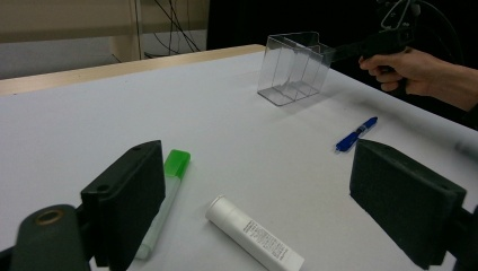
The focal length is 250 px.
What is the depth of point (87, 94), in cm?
36.4
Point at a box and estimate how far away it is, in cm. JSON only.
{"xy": [293, 67], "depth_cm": 39.2}
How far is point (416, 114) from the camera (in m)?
0.48
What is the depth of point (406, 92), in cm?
41.4
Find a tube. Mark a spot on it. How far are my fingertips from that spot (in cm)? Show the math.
Where the fingertips would meet: pixel (259, 152), depth: about 11.4 cm
Tube: pixel (254, 233), depth: about 20.2 cm
Forward = object depth - fingertip depth = 20.2 - 11.4 = 8.8 cm
Right of the fingertips: about 0.3 cm
Down from the fingertips: about 7.3 cm
Total distance = sqrt(forward^2 + right^2 + down^2) = sqrt(8.8^2 + 0.3^2 + 7.3^2) = 11.4 cm
